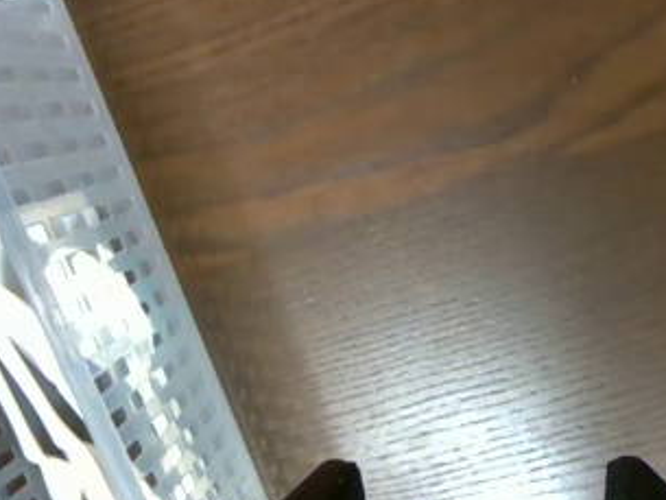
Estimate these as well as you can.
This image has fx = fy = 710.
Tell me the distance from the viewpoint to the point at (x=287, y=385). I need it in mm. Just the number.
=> 334
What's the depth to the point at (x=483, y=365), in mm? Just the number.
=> 307
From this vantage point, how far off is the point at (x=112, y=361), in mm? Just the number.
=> 265
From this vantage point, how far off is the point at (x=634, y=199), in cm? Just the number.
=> 27.2
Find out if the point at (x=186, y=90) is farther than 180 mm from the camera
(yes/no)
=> yes
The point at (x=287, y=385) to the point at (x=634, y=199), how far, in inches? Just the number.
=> 6.9
